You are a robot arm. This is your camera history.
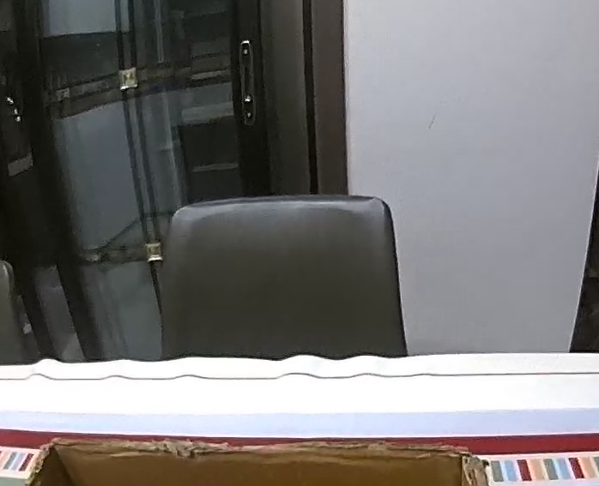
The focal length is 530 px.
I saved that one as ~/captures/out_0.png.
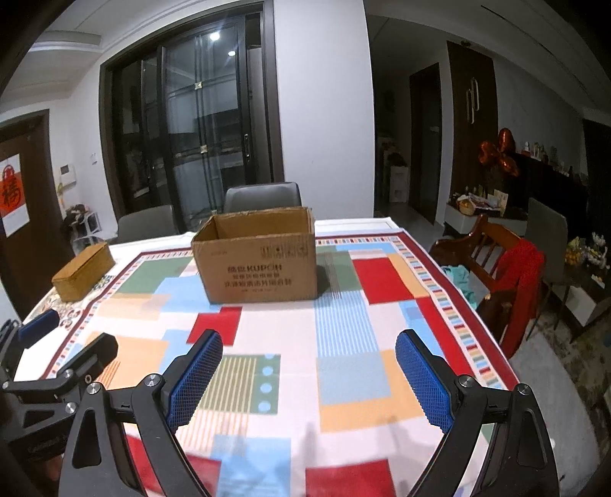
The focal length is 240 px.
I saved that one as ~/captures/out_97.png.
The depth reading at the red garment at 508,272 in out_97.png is 53 cm.
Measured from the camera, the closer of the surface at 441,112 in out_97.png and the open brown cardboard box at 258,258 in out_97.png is the open brown cardboard box at 258,258 in out_97.png.
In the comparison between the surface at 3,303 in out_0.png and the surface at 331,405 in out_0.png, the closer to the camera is the surface at 331,405 in out_0.png.
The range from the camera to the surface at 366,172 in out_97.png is 143 cm.
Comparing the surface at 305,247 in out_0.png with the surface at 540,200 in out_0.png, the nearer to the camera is the surface at 305,247 in out_0.png.
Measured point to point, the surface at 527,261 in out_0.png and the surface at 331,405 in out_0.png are 90 cm apart.
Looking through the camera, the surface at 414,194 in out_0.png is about 122 cm away.
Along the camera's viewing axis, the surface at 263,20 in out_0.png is 124 cm out.
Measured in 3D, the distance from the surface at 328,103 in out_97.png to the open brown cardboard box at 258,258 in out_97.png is 127 cm.
